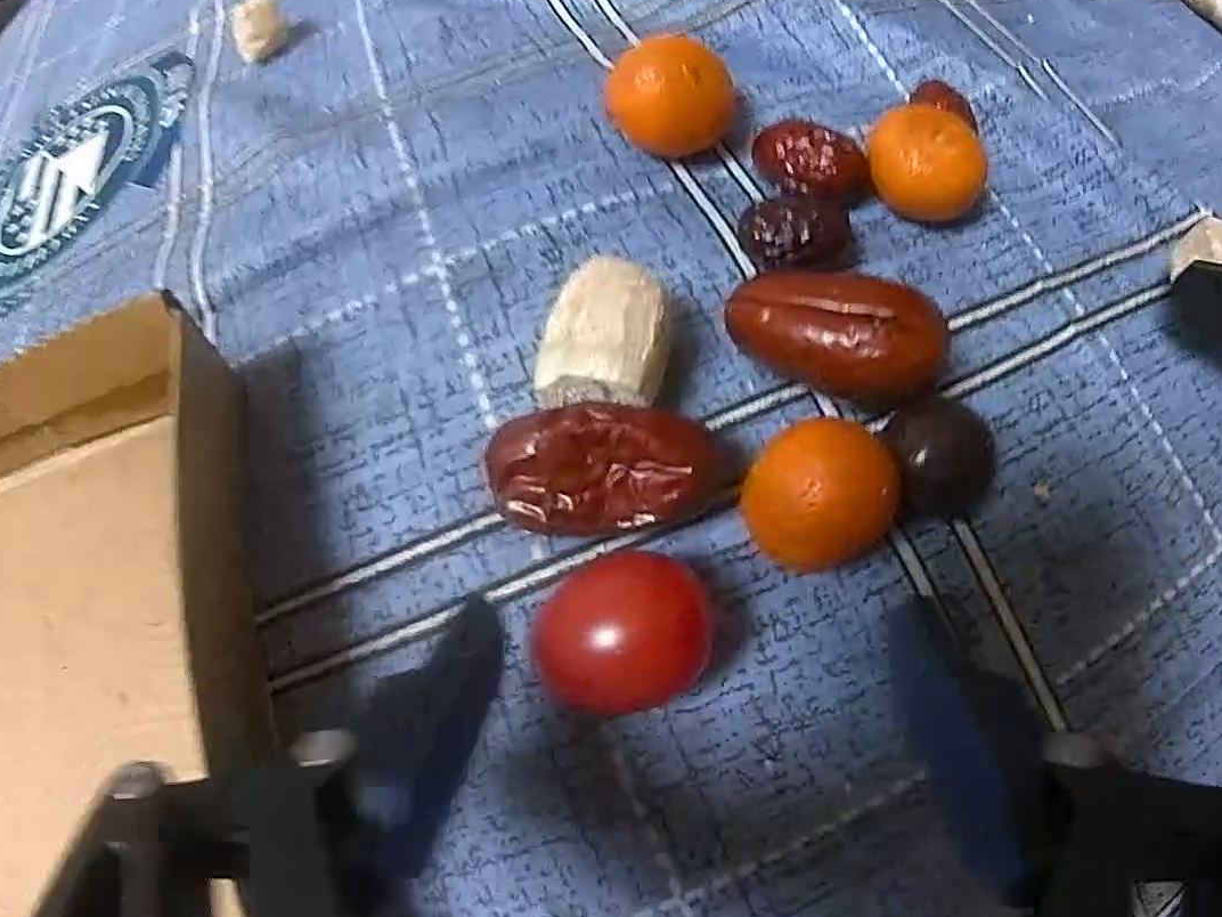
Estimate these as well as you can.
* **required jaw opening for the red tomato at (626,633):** 3 centimeters
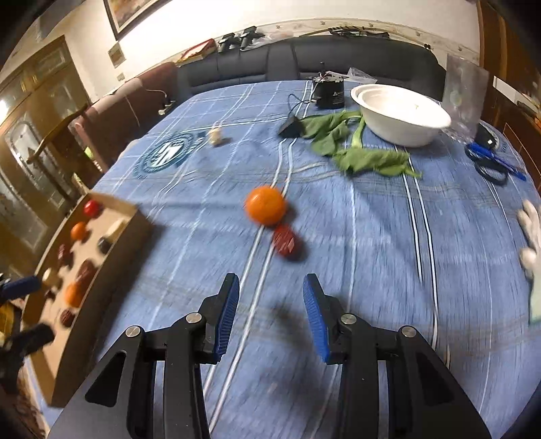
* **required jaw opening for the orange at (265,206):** 3 centimeters
